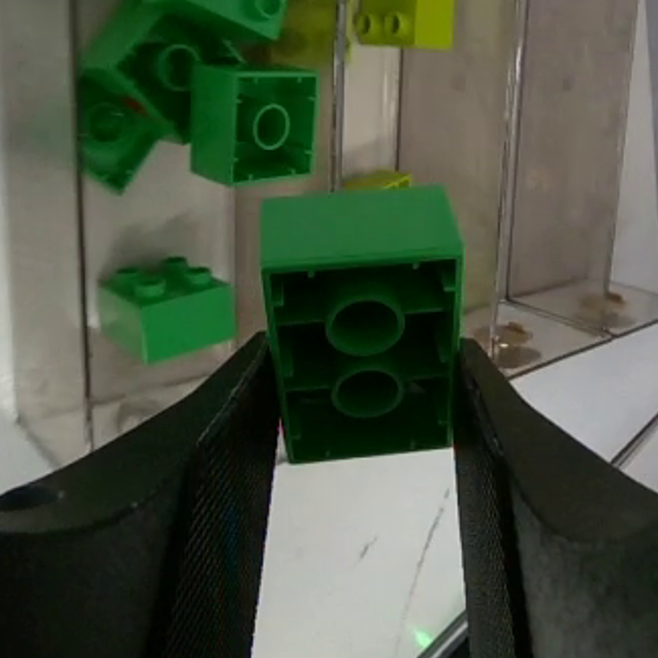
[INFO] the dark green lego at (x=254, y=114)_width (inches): 1.3
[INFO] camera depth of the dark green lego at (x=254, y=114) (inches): 8.3
